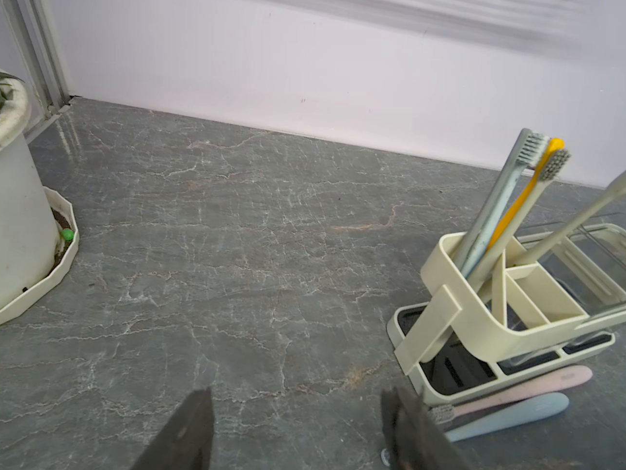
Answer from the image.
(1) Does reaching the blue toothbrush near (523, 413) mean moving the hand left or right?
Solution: right
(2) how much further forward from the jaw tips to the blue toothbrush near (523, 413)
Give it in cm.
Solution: 11.5 cm
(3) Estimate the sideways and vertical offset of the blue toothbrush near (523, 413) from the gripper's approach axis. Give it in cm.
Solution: right by 19.3 cm / down by 16.8 cm
